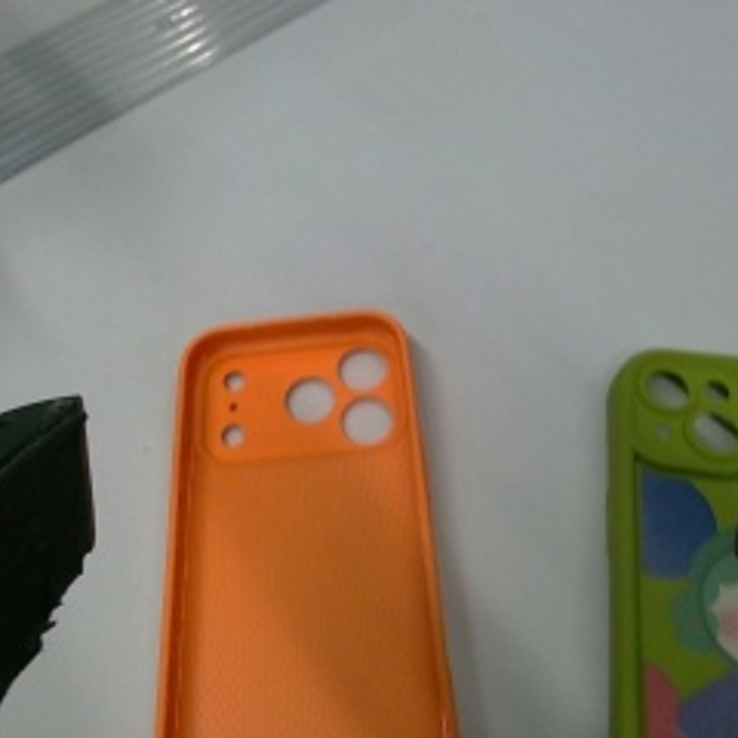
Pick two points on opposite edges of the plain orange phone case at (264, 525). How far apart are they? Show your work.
Real size ≈ 7.8 cm
Endpoints: (173, 525), (432, 525)
Apparent size = 432 - 173 = 259 px
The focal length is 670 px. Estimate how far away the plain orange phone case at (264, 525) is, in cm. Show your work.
Depth = focal length · real size / apparent size = 670 · 7.8 / 259 = 20.2 cm
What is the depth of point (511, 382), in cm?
21.9
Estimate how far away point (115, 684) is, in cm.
18.5
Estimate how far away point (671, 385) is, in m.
0.202
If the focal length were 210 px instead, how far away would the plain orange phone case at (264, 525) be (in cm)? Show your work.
Depth = focal length · real size / apparent size = 210 · 7.8 / 259 = 6.3 cm
